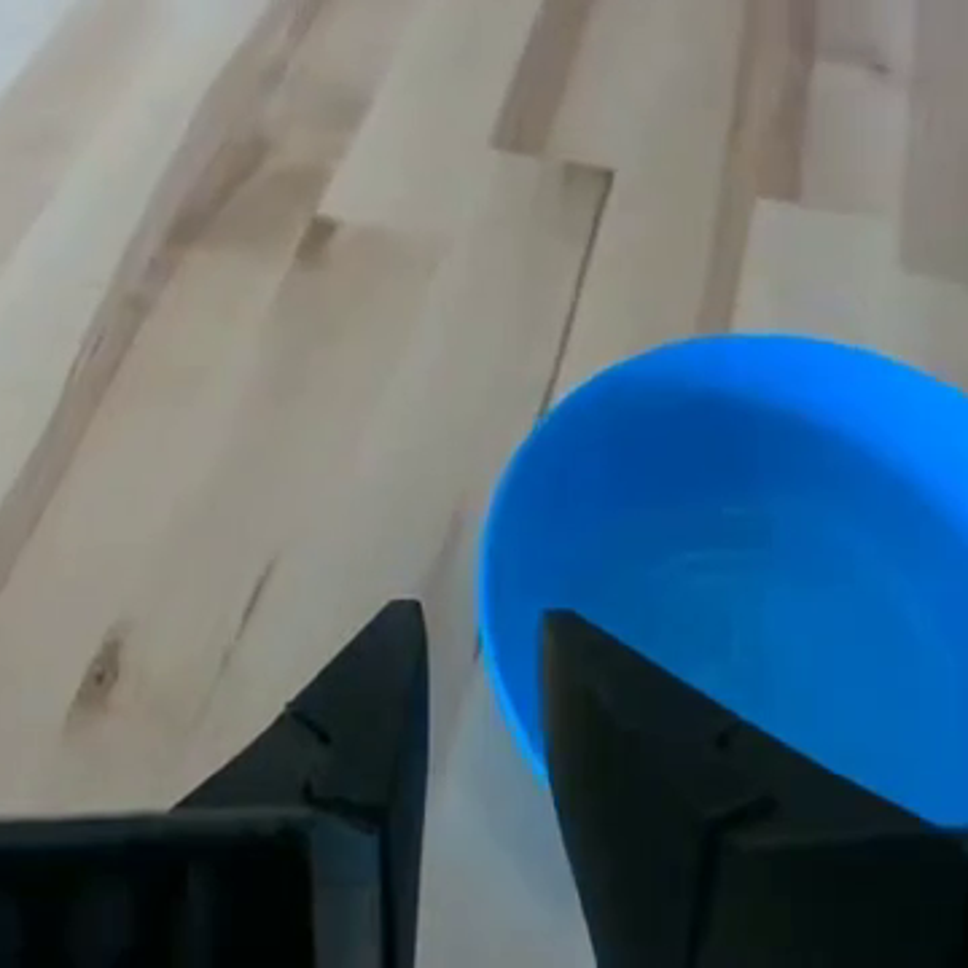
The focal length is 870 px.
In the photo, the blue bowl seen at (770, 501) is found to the right of the gripper.
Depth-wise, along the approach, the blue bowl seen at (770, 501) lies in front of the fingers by 87 mm.
